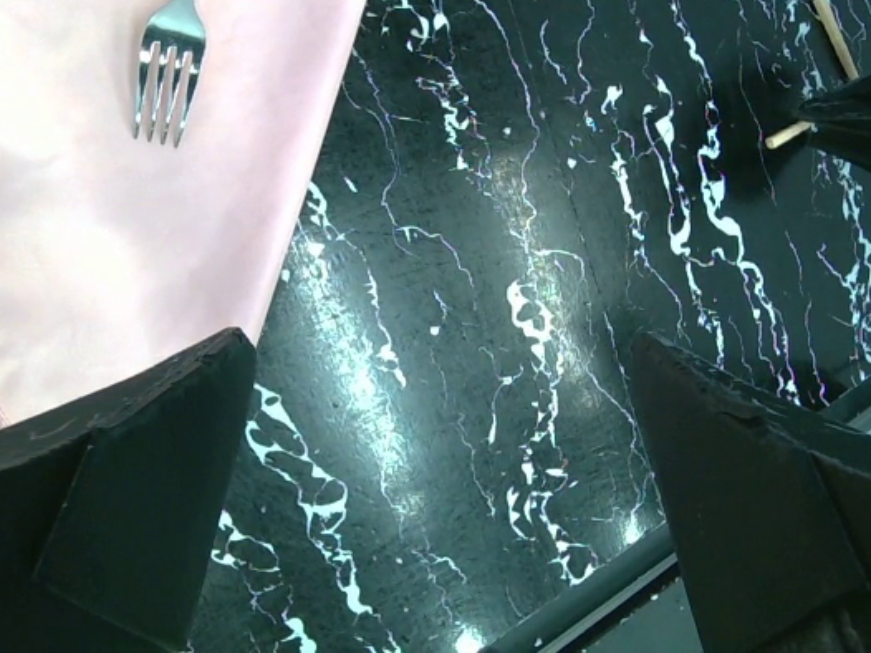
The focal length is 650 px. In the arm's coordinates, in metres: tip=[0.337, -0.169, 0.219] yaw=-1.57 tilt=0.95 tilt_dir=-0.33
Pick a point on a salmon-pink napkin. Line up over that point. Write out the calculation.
Salmon-pink napkin: pixel (90, 251)
Spot straight below the gripper: (287, 299)
Offset right in the picture ≈ -0.091 m
Offset up in the picture ≈ 0.023 m
Picture right, in the arm's axes = (cos(yaw), sin(yaw)) = (cos(-1.57), sin(-1.57)) = (0.001, -1.000)
Picture up, in the arm's axes = (-sin(yaw), cos(yaw)) = (1.000, 0.001)
Move = offset right · picture right + offset up · picture up = -0.091 · (0.001, -1.000) + 0.023 · (1.000, 0.001) = (0.023, 0.091) m
Target = tip + move = (0.337, -0.169) + (0.023, 0.091) = (0.360, -0.078) m
Distance to move = √(0.023² + 0.091²) = 0.094 m
Lined up before moving (within 0.02 m)? 0.094 ≥ 0.02, so no
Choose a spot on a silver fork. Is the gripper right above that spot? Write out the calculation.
Silver fork: pixel (174, 38)
Spot straight below the gripper: (287, 299)
Offset right in the picture ≈ -0.057 m
Offset up in the picture ≈ 0.123 m
Picture right, in the arm's axes = (cos(yaw), sin(yaw)) = (cos(-1.57), sin(-1.57)) = (0.001, -1.000)
Picture up, in the arm's axes = (-sin(yaw), cos(yaw)) = (1.000, 0.001)
Move = offset right · picture right + offset up · picture up = -0.057 · (0.001, -1.000) + 0.123 · (1.000, 0.001) = (0.123, 0.057) m
Target = tip + move = (0.337, -0.169) + (0.123, 0.057) = (0.460, -0.112) m
Distance to move = √(0.123² + 0.057²) = 0.136 m
Lined up (within 0.02 m)? 0.136 ≥ 0.02, so no
